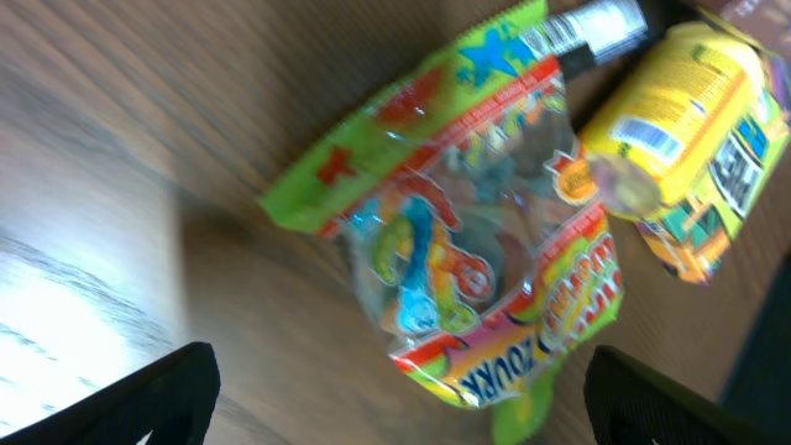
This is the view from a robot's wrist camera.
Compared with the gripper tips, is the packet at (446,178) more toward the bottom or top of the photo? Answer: top
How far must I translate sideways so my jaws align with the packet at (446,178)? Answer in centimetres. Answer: 2.0 cm to the right
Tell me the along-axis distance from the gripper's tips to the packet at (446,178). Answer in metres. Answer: 0.086 m
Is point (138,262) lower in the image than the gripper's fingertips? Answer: no
